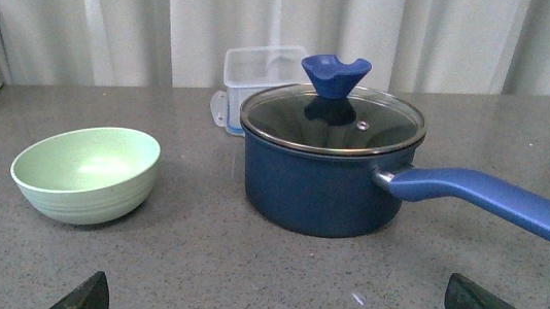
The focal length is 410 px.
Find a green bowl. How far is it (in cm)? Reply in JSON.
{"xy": [92, 175], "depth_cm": 44.3}
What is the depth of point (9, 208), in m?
0.415
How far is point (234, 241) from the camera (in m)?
0.365
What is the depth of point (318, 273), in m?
0.329
